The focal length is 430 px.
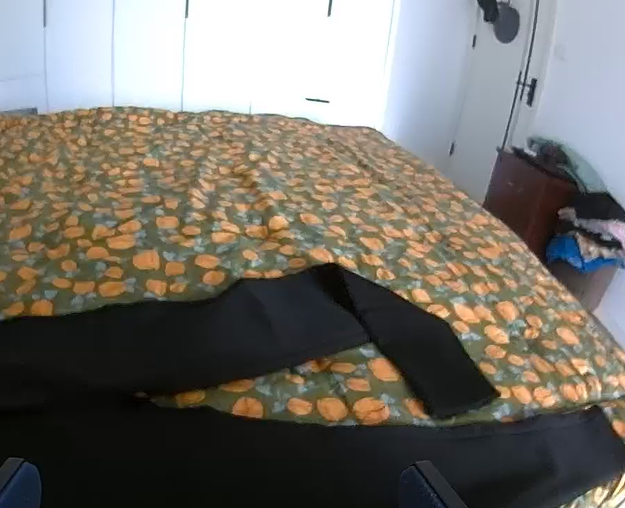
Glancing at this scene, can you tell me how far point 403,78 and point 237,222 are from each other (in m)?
2.626

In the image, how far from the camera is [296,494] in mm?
361

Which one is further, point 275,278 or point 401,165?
point 401,165

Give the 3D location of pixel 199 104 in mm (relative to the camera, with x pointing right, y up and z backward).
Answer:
(-602, 879, -2326)

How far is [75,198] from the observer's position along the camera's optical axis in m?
0.868

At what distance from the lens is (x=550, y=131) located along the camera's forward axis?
2.371 m

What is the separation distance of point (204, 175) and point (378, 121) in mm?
1857

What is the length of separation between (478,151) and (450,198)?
2101 mm

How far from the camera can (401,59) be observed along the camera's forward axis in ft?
9.596

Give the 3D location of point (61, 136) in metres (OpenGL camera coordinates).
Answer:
(-0.825, 0.444, -1.268)

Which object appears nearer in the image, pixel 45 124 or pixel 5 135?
pixel 5 135

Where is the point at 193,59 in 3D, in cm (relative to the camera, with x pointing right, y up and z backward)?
(-59.4, 111.7, -218.8)

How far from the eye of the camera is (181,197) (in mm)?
930

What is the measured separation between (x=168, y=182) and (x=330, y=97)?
5.750 ft

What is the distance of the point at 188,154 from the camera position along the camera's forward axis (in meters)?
1.240

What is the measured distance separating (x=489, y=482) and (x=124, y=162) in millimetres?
1140

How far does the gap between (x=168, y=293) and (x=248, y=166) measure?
634 millimetres

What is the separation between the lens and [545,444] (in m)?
0.472

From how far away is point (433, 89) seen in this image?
311.5 cm

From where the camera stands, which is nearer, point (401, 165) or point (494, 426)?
point (494, 426)

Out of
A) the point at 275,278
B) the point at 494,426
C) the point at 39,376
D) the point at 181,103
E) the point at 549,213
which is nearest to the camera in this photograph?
the point at 39,376

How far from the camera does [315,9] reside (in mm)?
2222

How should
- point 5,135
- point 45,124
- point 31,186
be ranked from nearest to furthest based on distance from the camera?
point 31,186
point 5,135
point 45,124
